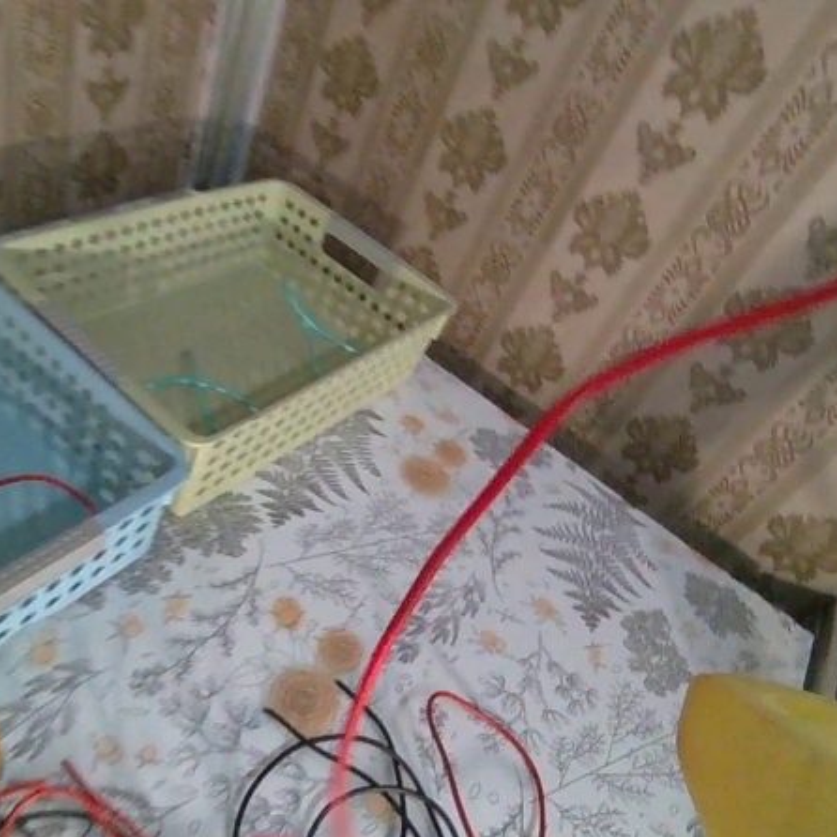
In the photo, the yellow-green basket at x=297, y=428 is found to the left of the gripper.
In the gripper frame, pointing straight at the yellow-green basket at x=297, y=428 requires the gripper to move down.
